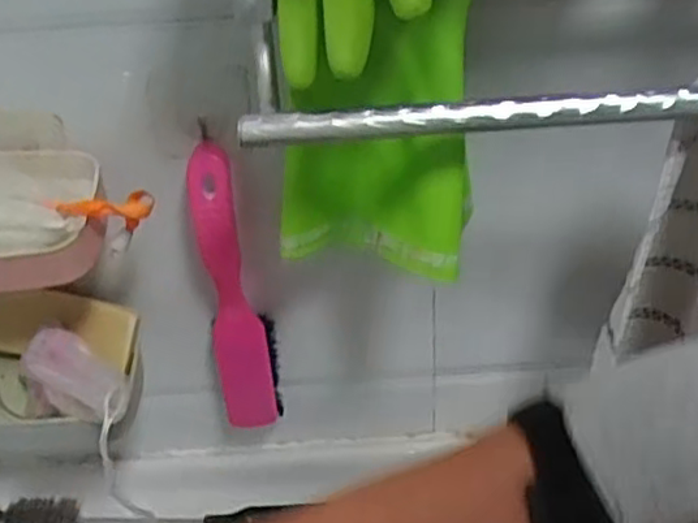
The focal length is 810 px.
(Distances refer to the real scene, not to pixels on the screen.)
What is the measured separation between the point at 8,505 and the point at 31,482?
0.024 m

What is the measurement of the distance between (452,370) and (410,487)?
11.70 inches

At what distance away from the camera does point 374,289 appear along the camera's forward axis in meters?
0.574

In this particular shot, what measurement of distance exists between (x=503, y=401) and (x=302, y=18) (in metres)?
0.409

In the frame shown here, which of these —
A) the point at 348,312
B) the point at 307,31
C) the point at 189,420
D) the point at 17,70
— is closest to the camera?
the point at 307,31

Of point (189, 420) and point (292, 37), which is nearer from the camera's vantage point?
point (292, 37)

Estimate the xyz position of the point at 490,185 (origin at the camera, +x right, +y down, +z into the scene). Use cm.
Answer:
(9.0, -4.9, 51.2)

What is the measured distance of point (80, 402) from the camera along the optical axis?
501 mm

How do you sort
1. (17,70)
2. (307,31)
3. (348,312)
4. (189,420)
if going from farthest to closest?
(189,420), (348,312), (17,70), (307,31)

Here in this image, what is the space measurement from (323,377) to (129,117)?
0.830 feet

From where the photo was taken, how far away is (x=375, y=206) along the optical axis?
466 millimetres

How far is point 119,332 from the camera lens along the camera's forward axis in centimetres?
56.5

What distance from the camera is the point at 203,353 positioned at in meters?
0.623

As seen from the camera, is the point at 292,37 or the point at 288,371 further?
the point at 288,371

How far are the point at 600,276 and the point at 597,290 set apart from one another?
1.3 cm

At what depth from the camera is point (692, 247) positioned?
0.480 meters

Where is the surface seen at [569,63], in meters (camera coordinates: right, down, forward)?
(0.133, -0.119, 0.480)

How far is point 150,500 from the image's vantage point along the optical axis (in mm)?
655

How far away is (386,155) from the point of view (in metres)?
0.437

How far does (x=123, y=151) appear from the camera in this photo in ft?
1.714

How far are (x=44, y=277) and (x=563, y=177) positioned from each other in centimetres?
31.8

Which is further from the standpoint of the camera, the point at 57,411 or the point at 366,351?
the point at 366,351

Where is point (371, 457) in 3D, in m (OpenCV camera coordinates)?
(0.019, 0.165, 0.679)
